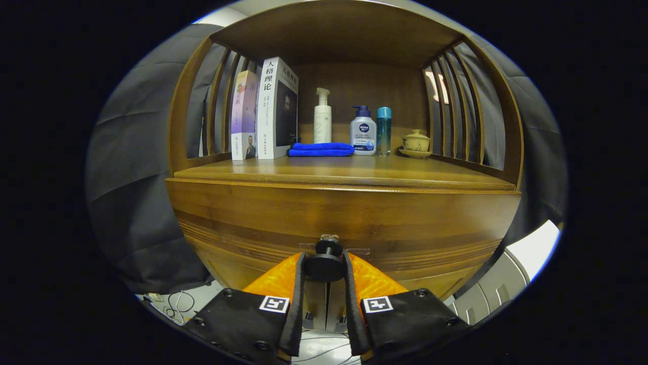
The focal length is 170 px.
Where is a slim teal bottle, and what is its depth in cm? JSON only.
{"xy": [384, 131], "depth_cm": 37.7}
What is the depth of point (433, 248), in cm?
16.0
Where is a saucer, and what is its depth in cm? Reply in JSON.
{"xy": [415, 154], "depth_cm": 37.3}
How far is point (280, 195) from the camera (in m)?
0.16
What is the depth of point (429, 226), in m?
0.15
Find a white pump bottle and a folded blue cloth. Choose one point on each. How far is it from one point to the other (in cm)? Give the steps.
White pump bottle: pixel (322, 118), depth ≈ 37.6 cm
Folded blue cloth: pixel (322, 150), depth ≈ 34.1 cm
Gap across the image ≈ 10.5 cm
Depth gap = 37.6 - 34.1 = 3.5 cm
Straight-line distance = sqrt(gap across the image^2 + depth gap^2) = sqrt(10.5^2 + 3.5^2) = 11.1 cm
